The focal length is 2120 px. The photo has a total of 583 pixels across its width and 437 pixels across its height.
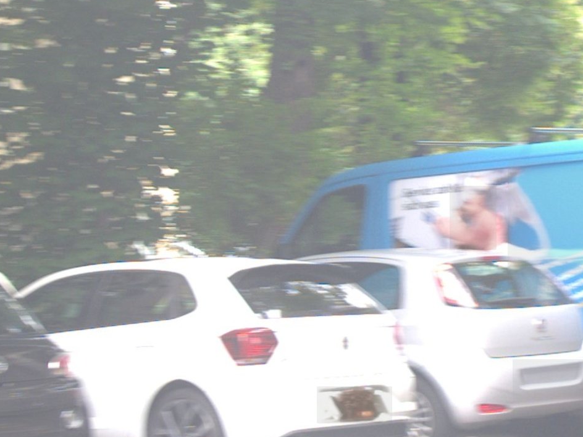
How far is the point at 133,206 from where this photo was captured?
58.3 ft

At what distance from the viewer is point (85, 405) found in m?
11.9

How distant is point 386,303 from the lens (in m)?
13.7

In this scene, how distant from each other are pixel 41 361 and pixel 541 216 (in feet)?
18.9

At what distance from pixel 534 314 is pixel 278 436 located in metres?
2.68

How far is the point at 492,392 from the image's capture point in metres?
14.1

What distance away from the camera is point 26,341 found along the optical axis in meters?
11.8

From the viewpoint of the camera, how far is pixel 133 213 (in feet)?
58.4

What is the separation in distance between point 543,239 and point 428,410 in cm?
307

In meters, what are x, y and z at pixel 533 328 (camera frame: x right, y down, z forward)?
(1.64, 0.74, 14.40)

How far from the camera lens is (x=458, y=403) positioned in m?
14.1

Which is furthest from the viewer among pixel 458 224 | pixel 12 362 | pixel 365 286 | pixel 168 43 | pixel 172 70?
pixel 172 70

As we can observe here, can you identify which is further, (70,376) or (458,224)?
(458,224)

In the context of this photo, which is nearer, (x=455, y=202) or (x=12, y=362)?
(x=12, y=362)

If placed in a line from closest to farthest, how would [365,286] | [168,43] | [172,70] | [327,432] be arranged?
[327,432]
[365,286]
[168,43]
[172,70]

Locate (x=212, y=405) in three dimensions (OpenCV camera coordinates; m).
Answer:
(-0.47, 1.12, 12.76)

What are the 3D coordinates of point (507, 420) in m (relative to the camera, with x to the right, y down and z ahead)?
(1.44, 1.33, 14.07)

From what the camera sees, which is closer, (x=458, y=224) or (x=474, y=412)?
(x=474, y=412)

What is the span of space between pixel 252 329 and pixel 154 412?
35.9 inches

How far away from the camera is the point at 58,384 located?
1184 centimetres

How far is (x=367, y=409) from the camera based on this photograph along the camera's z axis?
42.4 ft

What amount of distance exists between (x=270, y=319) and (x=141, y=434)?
1.19 metres

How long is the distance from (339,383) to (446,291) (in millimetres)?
1860
